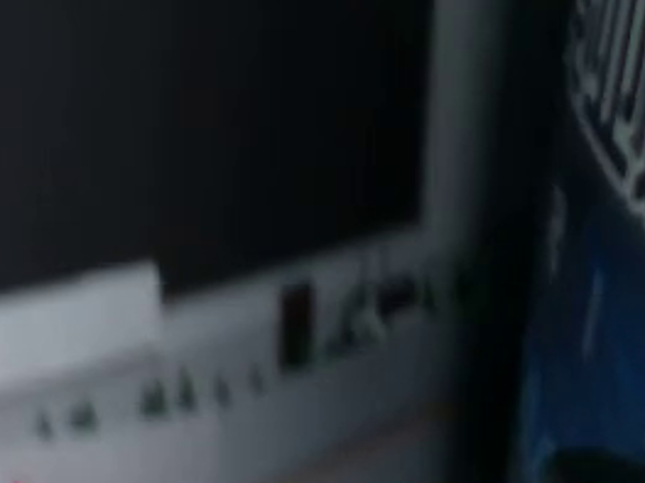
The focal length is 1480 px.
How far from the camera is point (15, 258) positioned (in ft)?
0.391

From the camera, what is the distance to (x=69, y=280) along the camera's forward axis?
4.90 inches

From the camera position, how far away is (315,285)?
0.490 ft

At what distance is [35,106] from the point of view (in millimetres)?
117
